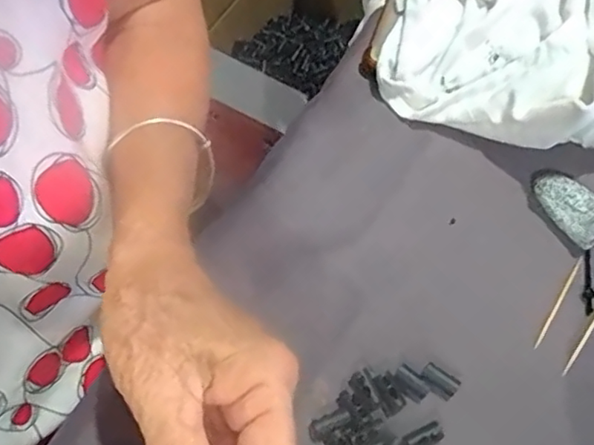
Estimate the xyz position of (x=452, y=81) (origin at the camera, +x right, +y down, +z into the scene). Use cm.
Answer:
(9.5, -8.6, 35.7)

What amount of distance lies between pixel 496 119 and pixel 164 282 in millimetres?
215

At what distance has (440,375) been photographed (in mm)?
274

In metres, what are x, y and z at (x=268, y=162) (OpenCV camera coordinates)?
(-0.017, -0.035, 0.349)

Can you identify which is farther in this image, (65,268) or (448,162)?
(448,162)

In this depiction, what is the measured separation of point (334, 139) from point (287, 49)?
0.588 m

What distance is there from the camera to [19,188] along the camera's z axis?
23.0 centimetres

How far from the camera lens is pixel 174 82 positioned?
32.6 cm

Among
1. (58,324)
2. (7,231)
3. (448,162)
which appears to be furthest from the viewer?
(448,162)

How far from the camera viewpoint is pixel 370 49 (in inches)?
14.61

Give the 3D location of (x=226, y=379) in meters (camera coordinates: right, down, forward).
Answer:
(-0.026, 0.058, 0.207)

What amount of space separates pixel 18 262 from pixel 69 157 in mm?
52

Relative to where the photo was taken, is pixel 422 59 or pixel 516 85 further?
pixel 422 59

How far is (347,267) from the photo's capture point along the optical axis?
1.024 feet

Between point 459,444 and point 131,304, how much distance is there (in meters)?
0.169

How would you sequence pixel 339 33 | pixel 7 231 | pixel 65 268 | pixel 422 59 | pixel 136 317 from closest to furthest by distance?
pixel 136 317, pixel 7 231, pixel 65 268, pixel 422 59, pixel 339 33

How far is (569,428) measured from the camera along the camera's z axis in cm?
26.3

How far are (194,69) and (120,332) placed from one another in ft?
0.580

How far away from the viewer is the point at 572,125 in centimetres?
30.2

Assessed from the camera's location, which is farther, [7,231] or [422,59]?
[422,59]

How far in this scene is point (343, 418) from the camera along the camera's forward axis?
26.4 cm

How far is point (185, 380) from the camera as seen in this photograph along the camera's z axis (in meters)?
0.203

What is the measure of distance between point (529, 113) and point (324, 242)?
0.133 meters
